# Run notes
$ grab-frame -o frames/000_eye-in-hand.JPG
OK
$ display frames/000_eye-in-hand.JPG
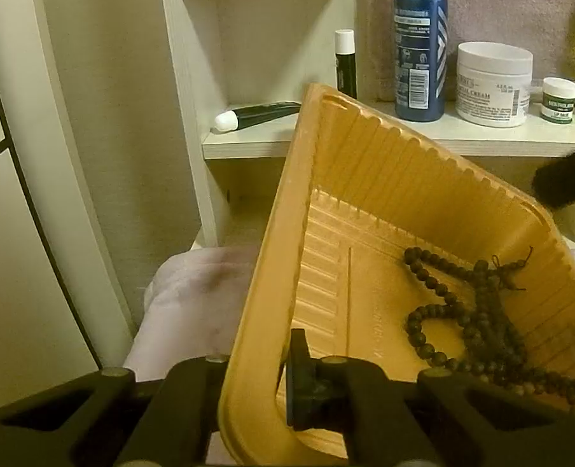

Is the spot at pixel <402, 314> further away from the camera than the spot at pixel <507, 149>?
No

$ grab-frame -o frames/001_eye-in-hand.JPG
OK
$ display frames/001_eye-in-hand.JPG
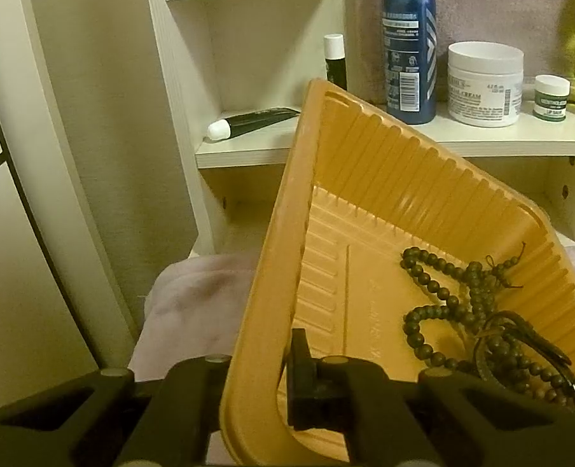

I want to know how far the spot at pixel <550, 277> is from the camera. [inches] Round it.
11 inches

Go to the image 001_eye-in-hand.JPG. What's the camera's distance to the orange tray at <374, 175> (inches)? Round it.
13 inches

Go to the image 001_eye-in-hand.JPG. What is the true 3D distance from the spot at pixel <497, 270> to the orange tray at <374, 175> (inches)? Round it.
5 inches

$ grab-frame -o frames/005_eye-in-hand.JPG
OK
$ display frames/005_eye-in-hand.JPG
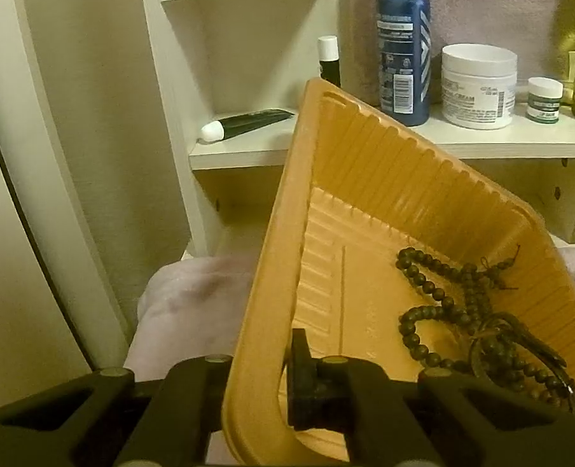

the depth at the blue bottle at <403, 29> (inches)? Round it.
13 inches

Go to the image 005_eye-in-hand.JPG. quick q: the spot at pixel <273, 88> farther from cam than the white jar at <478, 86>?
Yes

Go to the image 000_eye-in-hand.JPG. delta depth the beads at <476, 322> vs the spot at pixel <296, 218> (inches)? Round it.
4 inches

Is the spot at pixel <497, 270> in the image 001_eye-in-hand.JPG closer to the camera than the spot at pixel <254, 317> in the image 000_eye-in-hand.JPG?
No

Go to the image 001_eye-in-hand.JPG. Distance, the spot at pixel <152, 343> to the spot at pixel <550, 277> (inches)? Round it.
11 inches

